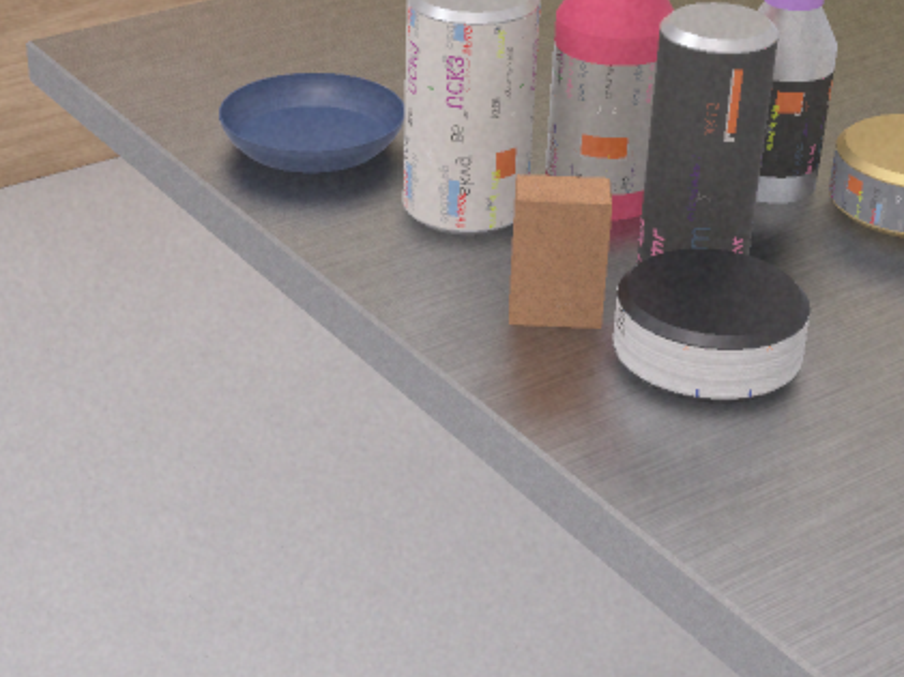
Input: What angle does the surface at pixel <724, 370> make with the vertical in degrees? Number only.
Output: 0
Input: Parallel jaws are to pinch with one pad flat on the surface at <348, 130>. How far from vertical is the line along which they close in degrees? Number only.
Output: 0
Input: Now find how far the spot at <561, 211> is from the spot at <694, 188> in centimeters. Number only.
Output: 6.9
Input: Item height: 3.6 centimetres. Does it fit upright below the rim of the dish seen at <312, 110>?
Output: no
